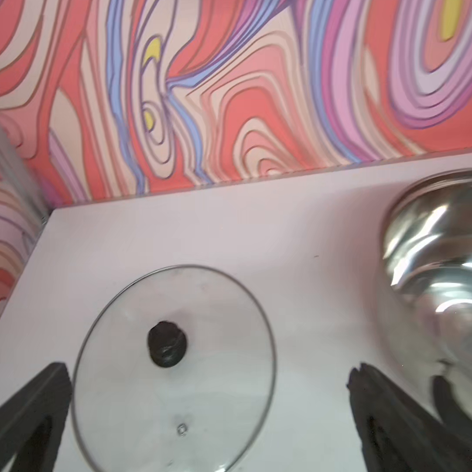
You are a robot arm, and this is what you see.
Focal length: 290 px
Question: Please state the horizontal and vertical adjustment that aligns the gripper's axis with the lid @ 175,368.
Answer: 1.6 inches to the left, 8.7 inches down

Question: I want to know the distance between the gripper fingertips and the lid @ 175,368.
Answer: approximately 11.1 inches

